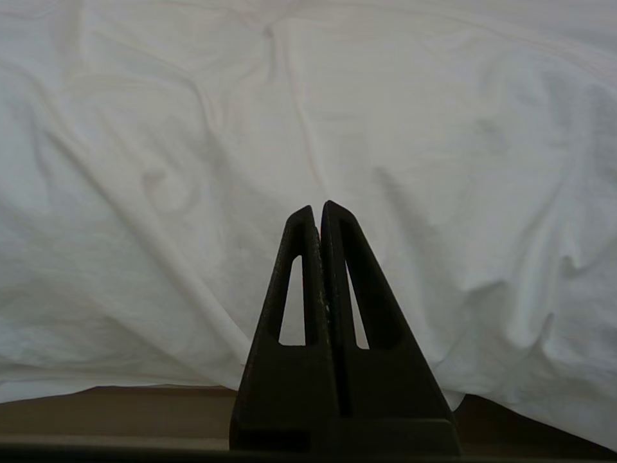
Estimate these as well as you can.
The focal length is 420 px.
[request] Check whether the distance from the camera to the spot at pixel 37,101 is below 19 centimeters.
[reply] nope
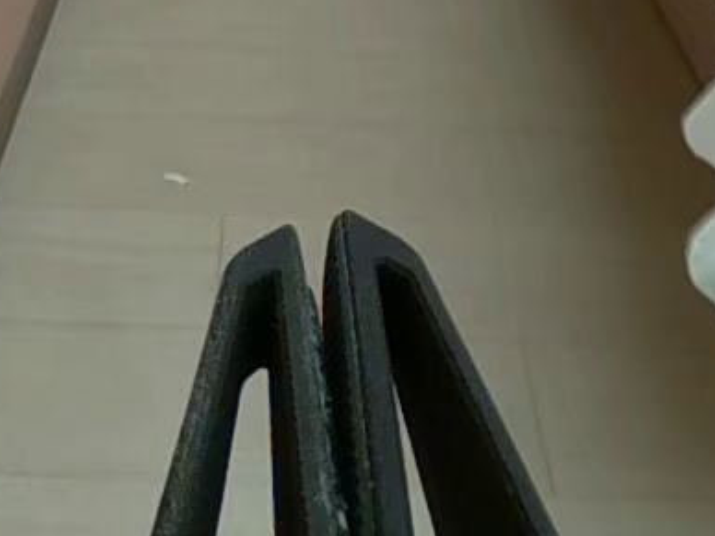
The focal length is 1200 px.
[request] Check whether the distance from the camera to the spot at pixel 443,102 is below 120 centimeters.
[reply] nope
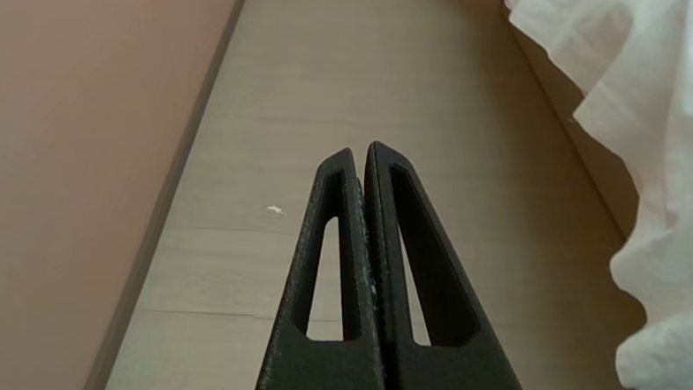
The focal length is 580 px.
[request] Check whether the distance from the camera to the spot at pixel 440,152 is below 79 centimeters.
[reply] nope
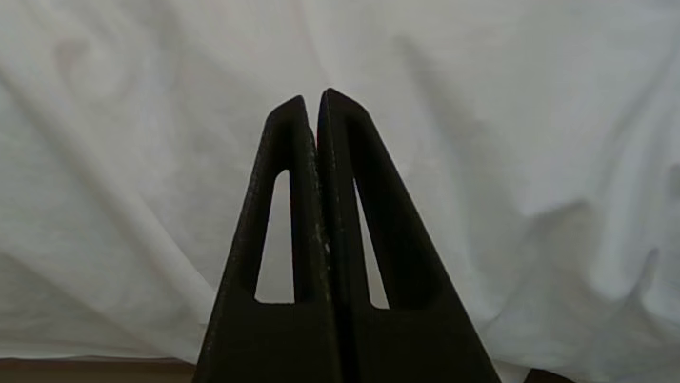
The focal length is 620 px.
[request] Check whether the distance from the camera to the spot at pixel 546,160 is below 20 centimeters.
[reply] nope
